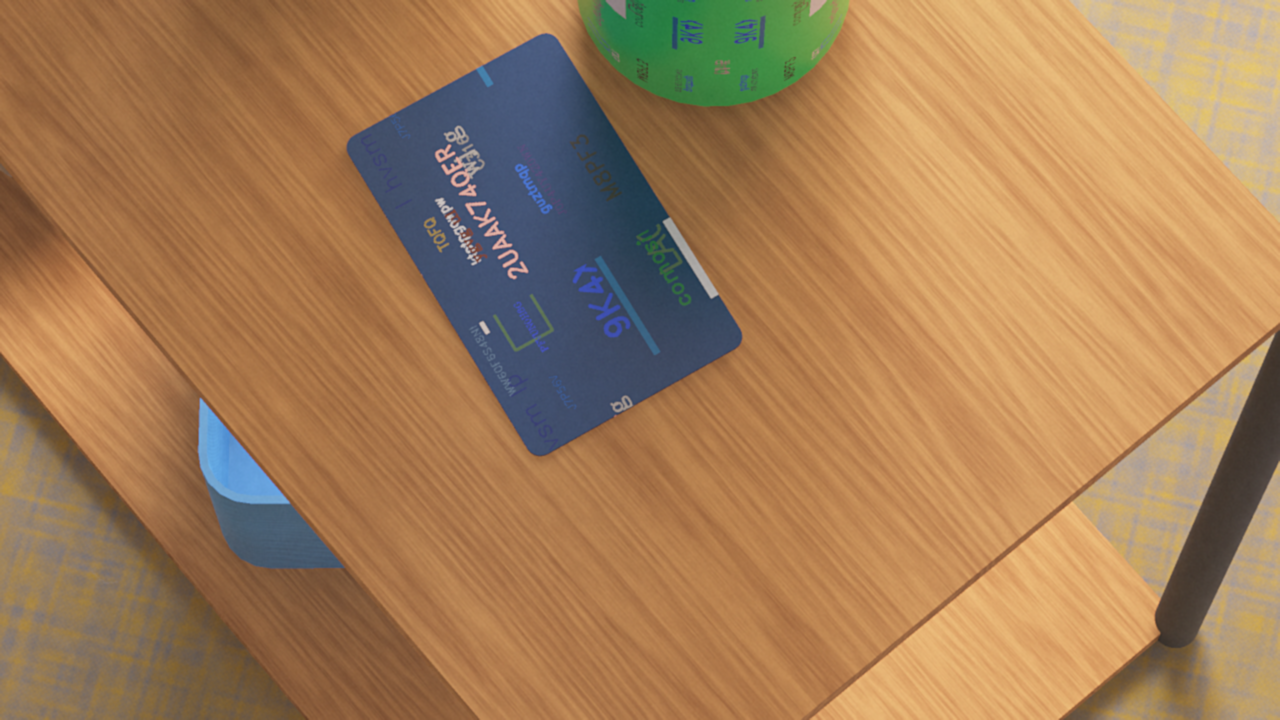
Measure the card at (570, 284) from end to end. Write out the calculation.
Real size ≈ 8.6 cm
Edges: (448, 84), (641, 401)
Size in the image = √((641 - 448)² + (401 - 84)²) = 371 px
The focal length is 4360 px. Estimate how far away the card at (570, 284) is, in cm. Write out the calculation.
Depth = focal length × real size / size in the image = 4360 × 8.6 / 371 = 101.1 cm
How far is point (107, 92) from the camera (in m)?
0.975
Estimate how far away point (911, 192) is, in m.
0.967
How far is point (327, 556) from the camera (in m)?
1.230
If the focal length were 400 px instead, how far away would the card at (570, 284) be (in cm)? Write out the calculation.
Depth = focal length × real size / size in the image = 400 × 8.6 / 371 = 9.3 cm
